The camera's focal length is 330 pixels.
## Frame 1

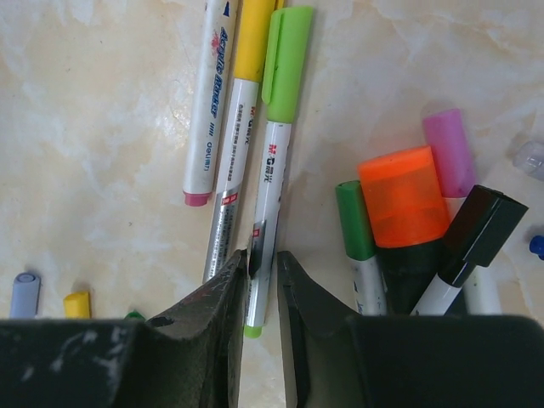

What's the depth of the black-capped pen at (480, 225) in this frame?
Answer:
Roughly 4.1 in.
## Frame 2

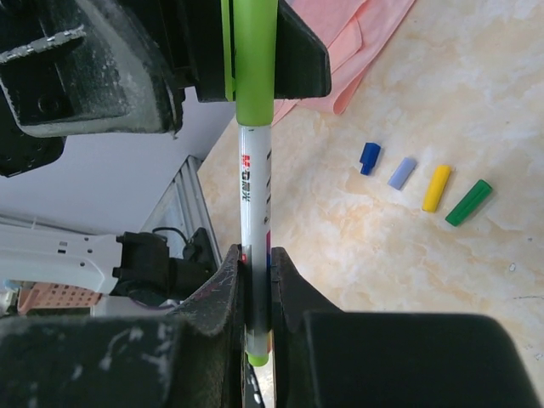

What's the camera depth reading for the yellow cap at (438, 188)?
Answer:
Roughly 11.2 in.
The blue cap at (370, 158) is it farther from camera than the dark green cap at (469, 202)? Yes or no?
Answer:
Yes.
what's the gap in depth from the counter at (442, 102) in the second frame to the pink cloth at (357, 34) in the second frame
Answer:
Roughly 4.3 in.
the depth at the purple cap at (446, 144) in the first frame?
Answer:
Roughly 4.5 in.
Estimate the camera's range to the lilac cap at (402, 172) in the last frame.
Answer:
Roughly 12.4 in.
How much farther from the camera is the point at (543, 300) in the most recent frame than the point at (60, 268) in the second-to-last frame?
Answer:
1.1 in.
